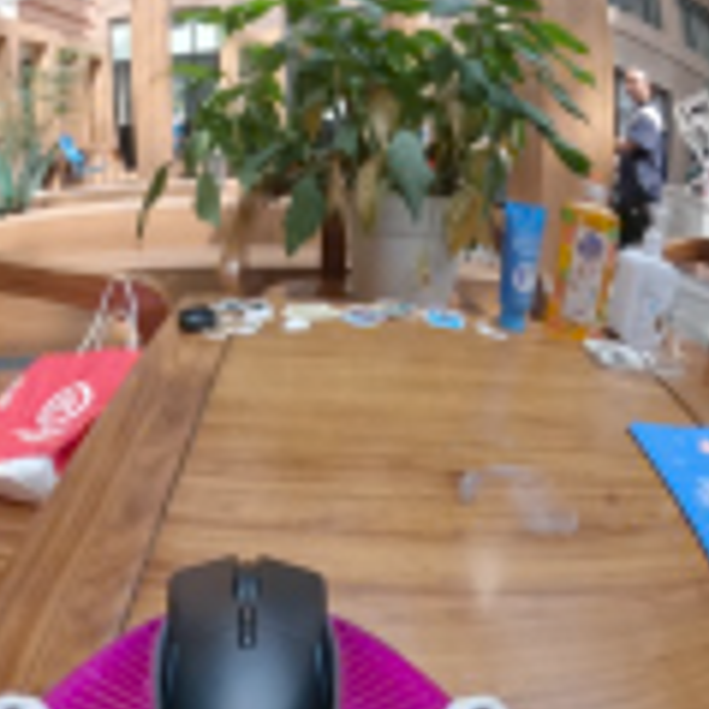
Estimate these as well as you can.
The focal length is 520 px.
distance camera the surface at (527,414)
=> Approx. 45.3cm.
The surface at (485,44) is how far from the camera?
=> Approx. 88.5cm.
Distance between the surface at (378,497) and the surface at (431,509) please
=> Approx. 3.6cm.
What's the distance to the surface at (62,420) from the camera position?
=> Approx. 57.3cm.
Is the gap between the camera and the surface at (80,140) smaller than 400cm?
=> No.
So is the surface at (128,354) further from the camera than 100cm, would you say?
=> No.
